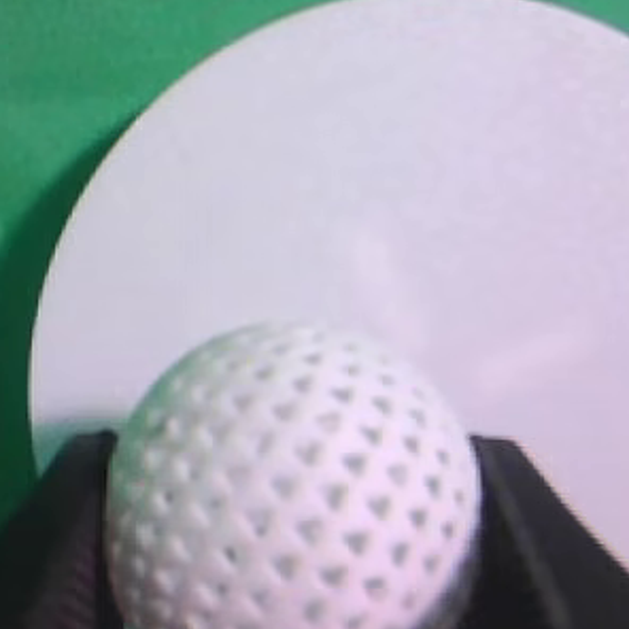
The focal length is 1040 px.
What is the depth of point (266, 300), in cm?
16.3
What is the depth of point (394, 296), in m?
0.162
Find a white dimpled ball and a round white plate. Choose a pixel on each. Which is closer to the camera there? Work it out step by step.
White dimpled ball: pixel (292, 504), depth ≈ 9.4 cm
Round white plate: pixel (472, 177), depth ≈ 15.9 cm
Depths: 9.4 < 15.9
Closer: white dimpled ball
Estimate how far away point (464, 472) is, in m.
0.105
